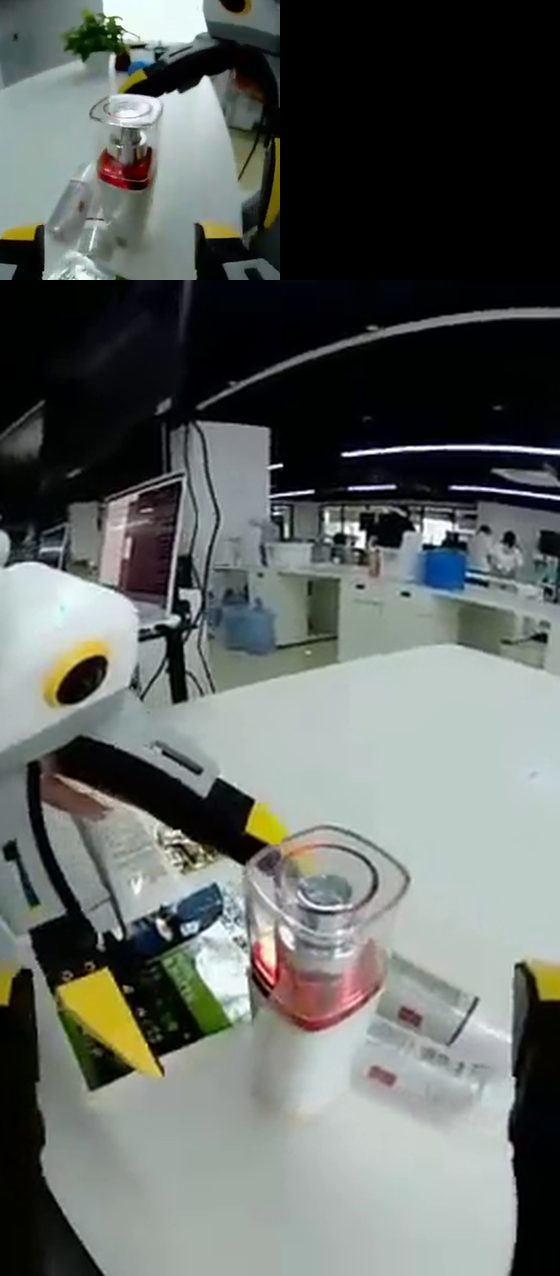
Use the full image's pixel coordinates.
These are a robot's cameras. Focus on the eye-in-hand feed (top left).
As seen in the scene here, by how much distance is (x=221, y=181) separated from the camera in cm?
27.4

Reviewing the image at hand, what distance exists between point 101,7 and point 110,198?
2399 millimetres

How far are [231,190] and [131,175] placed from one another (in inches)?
9.00

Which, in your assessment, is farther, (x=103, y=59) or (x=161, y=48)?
(x=161, y=48)

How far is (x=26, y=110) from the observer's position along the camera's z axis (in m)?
0.495

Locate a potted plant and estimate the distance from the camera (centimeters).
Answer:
(99, 40), 71.2 centimeters

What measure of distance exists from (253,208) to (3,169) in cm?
44.6

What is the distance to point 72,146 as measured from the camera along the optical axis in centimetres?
34.1

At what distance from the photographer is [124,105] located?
10.1 centimetres

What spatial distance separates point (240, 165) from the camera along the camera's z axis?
4.727 ft

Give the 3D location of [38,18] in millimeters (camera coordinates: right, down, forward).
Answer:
(-1368, -1831, 1780)

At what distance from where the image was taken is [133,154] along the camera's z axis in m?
0.101

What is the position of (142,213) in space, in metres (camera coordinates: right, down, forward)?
(0.003, 0.057, 0.128)

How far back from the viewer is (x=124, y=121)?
0.088 m

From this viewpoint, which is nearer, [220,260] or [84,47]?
[220,260]

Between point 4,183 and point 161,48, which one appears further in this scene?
point 161,48

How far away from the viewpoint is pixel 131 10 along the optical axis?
1.699 metres

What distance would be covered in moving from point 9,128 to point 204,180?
0.503m

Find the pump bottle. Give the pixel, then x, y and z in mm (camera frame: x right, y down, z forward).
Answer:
(124, 168), at (-9, 17, 105)
